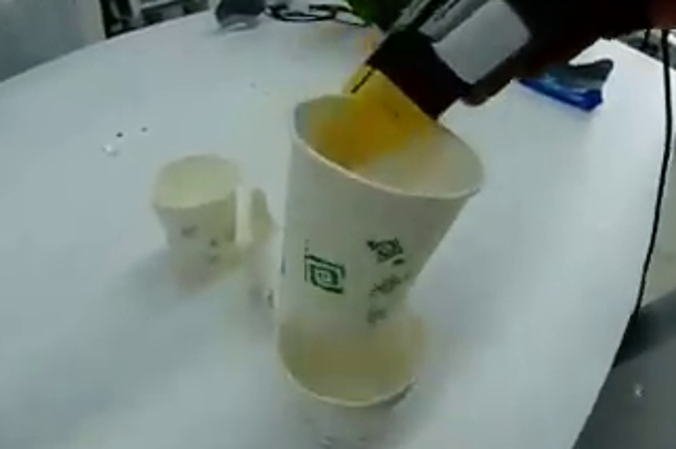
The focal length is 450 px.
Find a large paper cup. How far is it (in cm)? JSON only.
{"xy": [366, 227], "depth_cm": 14.1}
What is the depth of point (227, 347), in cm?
31.8
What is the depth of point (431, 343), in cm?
32.5
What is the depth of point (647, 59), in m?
1.213
